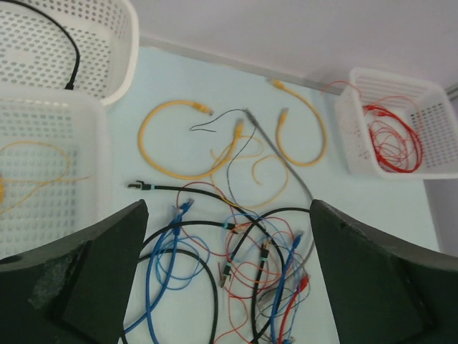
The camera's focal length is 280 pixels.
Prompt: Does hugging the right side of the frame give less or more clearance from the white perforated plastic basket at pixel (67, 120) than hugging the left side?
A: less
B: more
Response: B

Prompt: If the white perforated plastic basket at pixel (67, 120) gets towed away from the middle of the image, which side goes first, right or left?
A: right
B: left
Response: B

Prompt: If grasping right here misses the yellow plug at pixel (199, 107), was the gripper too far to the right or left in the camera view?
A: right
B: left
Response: A

